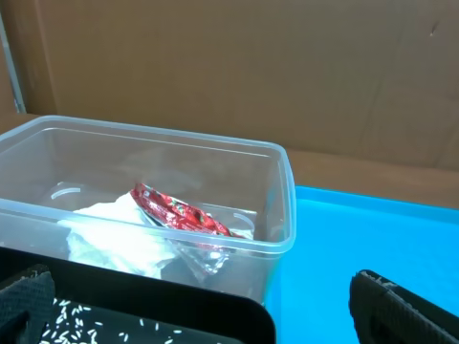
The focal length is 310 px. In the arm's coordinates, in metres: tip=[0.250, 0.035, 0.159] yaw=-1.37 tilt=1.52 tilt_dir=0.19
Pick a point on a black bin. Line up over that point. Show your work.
Black bin: pixel (136, 286)
Where the gripper would land: below the image
Gap right in the image ≈ -0.044 m
Gap up in the image ≈ 0.109 m
Image right, in the arm's axes = (cos(yaw), sin(yaw)) = (cos(-1.37), sin(-1.37)) = (0.199, -0.980)
Image up, in the arm's axes = (-sin(yaw), cos(yaw)) = (0.980, 0.199)
Move = gap right × image right + gap up × image up = -0.044 × (0.199, -0.980) + 0.109 × (0.980, 0.199) = (0.098, 0.065) m
Goal = tip + move = (0.250, 0.035) + (0.098, 0.065) = (0.348, 0.100) m
Length of the move = √(0.098² + 0.065²) = 0.118 m
Lined up already (within 0.02 m)? 0.118 ≥ 0.02, so no
